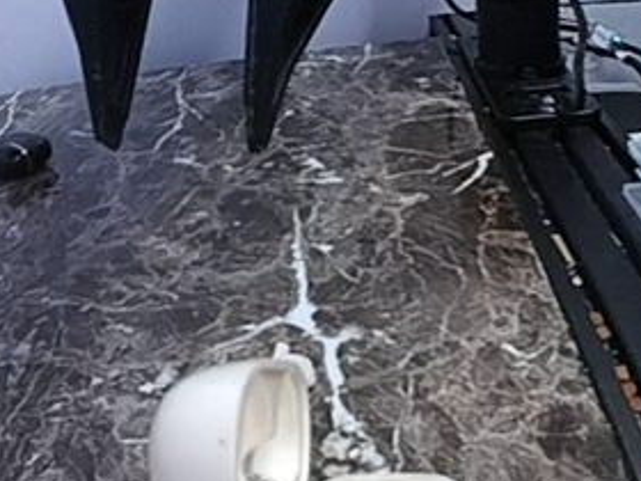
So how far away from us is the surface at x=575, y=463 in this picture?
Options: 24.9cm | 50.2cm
24.9cm
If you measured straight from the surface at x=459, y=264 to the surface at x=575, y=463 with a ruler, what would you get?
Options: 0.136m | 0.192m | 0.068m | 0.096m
0.136m
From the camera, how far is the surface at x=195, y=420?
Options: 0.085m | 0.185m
0.085m
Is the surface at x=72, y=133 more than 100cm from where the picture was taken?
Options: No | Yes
No
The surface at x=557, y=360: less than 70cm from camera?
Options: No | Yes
Yes
